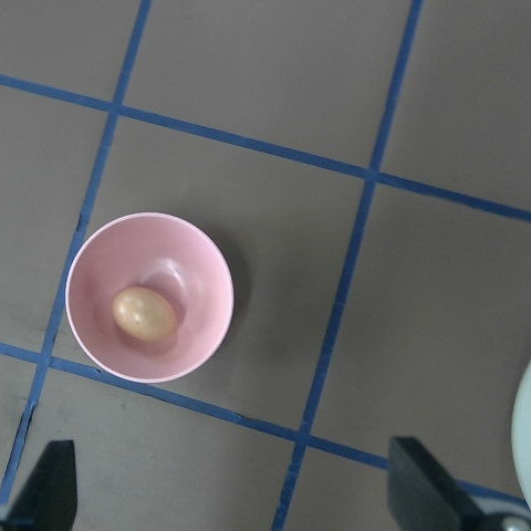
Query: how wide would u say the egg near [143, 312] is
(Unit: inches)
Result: 2.3 inches
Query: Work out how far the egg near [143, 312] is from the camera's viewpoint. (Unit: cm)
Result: 42.7 centimetres
